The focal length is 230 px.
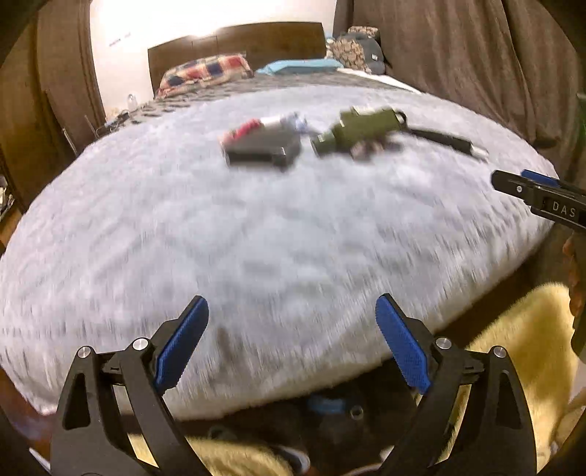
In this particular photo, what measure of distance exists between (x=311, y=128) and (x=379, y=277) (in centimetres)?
26.8

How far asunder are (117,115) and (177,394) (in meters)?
2.193

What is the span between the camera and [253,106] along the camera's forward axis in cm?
47.6

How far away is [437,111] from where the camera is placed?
0.492m

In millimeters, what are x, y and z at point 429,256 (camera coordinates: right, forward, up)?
(104, 150, -15)

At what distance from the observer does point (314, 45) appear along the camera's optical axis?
4.647ft

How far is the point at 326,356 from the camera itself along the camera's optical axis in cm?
11.7

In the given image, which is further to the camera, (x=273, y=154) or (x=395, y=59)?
(x=395, y=59)

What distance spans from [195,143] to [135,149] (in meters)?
0.163

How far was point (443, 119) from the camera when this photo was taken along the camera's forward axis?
1.378 feet

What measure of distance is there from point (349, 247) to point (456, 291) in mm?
94

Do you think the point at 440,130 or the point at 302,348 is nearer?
the point at 302,348

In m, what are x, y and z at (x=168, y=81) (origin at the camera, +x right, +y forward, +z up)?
(-0.825, 1.065, 1.028)

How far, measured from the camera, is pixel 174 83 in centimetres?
108.0

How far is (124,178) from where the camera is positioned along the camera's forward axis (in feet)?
0.845

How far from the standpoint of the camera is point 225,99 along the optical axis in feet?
1.978

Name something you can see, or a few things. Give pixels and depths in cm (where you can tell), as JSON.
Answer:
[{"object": "checked pillow", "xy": [205, 73], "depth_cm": 111.3}, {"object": "grey furry blanket", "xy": [256, 238], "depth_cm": 16.3}, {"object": "yellow fleece", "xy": [524, 344]}, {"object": "wooden headboard", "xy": [238, 42]}, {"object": "black box", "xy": [262, 152], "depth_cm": 22.8}]

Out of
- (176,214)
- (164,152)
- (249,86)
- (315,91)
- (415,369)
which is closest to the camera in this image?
(415,369)
